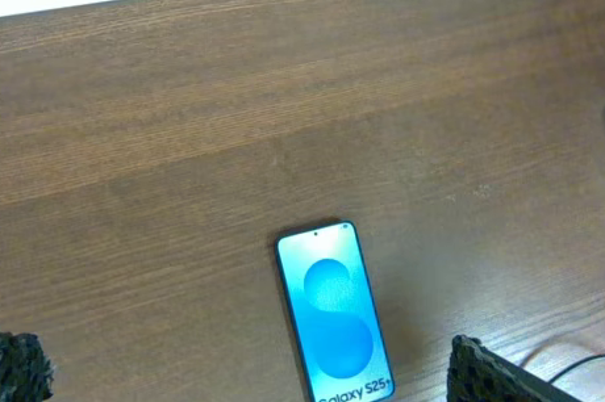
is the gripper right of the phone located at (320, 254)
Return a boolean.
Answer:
false
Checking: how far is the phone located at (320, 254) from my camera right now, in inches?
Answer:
14.6 in
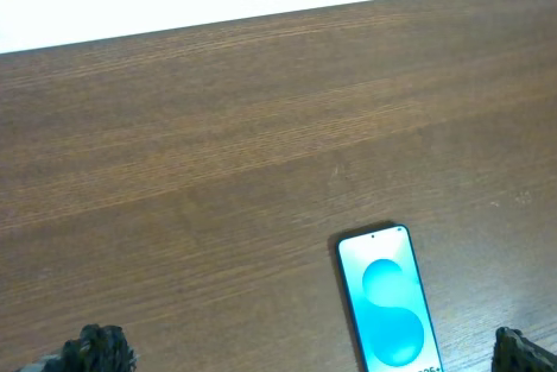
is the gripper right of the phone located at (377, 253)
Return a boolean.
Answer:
false
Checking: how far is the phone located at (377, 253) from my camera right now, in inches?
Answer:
14.6 in
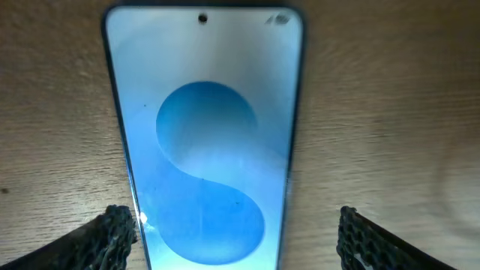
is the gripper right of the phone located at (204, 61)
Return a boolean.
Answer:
true
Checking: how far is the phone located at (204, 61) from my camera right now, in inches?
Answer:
4.0 in
